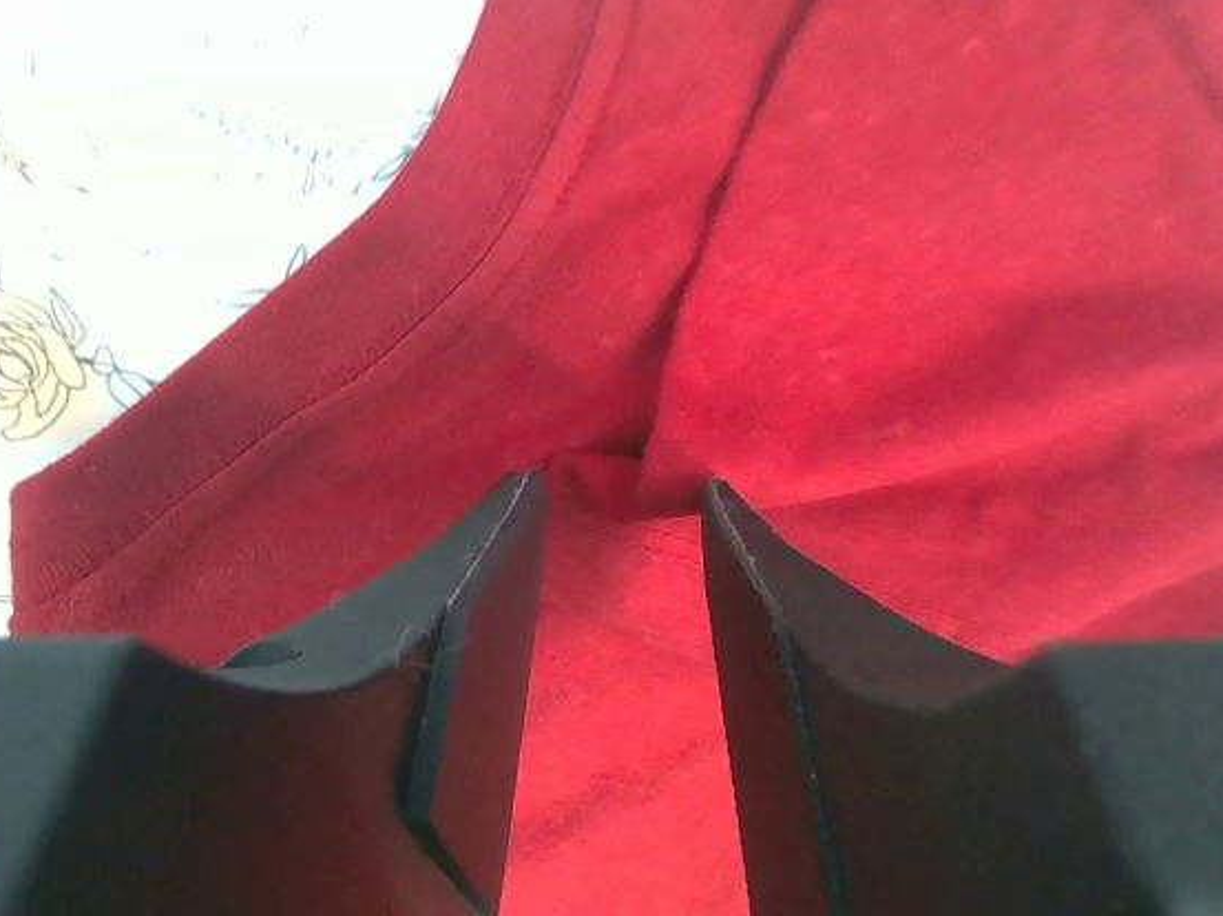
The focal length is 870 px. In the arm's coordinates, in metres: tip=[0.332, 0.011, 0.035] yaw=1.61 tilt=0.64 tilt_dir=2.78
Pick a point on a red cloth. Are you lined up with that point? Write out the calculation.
Red cloth: pixel (894, 195)
Going straight down, the gripper lands at: (595, 467)
Offset right in the image ≈ 0.056 m
Offset up in the image ≈ 0.049 m
Image right, in the arm's axes = (cos(yaw), sin(yaw)) = (cos(1.61), sin(1.61)) = (-0.039, 0.999)
Image up, in the arm's axes = (-sin(yaw), cos(yaw)) = (-0.999, -0.039)
Move = offset right * image right + offset up * image up = 0.056 * (-0.039, 0.999) + 0.049 * (-0.999, -0.039) = (-0.051, 0.054) m
Target = tip + move = (0.332, 0.011) + (-0.051, 0.054) = (0.281, 0.065) m
Distance to move = sqrt((-0.051)^2 + 0.054^2) = 0.074 m
Lined up (within 0.02 m)? 0.074 >= 0.02, so no
